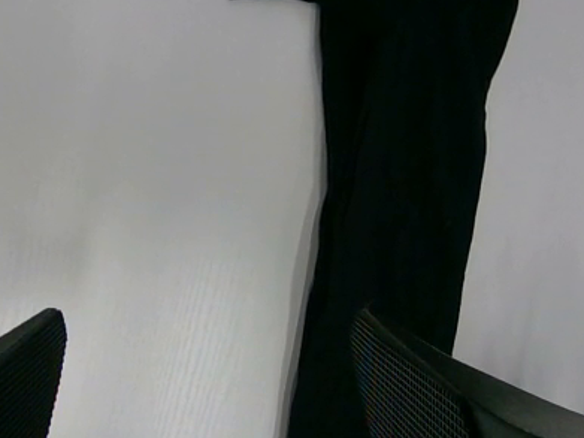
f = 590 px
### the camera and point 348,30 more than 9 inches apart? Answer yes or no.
yes

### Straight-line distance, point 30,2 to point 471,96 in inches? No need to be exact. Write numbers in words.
thirteen inches

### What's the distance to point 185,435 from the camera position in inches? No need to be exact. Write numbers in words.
fifteen inches

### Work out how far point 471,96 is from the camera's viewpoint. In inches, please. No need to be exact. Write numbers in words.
nineteen inches

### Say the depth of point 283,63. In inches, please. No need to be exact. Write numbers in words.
sixteen inches

